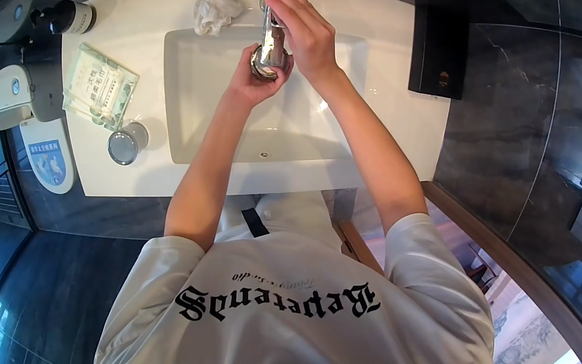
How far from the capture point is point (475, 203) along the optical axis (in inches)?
21.47

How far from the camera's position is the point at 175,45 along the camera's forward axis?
47.2 cm

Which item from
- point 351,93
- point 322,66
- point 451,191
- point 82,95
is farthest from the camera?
point 451,191

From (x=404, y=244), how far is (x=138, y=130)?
57.6 centimetres

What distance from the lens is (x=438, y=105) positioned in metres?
0.620

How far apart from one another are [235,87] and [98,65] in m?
0.362

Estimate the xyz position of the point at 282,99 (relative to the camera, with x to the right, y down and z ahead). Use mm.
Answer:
(-25, -235, 675)

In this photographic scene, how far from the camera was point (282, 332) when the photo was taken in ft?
0.710

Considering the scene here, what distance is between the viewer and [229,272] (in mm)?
312

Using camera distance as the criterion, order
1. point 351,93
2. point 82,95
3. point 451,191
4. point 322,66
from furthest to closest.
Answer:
point 451,191, point 82,95, point 351,93, point 322,66

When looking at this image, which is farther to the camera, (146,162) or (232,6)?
(146,162)

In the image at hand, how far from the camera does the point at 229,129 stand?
1.296 feet

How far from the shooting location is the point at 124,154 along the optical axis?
43.9 cm

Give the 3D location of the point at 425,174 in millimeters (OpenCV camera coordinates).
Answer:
(450, -17, 736)

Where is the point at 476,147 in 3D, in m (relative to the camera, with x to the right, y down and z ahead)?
(0.516, -0.084, 0.537)

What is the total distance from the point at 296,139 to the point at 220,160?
32.6cm

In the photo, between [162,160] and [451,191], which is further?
[451,191]

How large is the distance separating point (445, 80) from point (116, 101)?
842 millimetres

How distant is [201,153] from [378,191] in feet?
0.963

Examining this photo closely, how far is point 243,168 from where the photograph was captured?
0.601 metres

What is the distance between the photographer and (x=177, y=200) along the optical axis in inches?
14.29

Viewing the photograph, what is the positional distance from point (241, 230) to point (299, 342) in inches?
13.67

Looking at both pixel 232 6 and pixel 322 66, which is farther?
pixel 232 6
